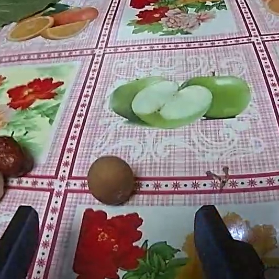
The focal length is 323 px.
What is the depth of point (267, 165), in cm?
12.6
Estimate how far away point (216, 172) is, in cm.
13.1
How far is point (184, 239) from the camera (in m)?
0.114
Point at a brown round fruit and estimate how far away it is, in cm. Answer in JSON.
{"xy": [111, 179], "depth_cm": 12.1}
